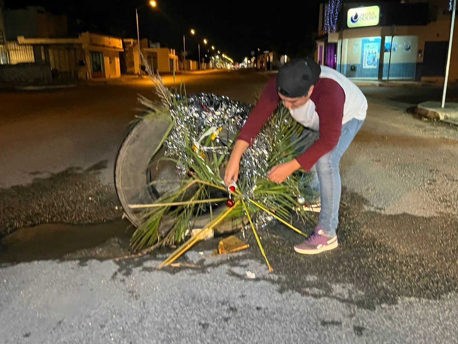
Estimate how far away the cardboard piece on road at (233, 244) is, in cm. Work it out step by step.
Edges: (218, 253), (248, 244)
True size ~ 24.1 cm
Size in pixels = sqrt((248 - 218)**2 + (253 - 244)**2) = 31 px
Focal length ~ 400 px
Distance from the camera = focal length * true size / size in pixels = 400 * 24.1 / 31 = 311.0 cm
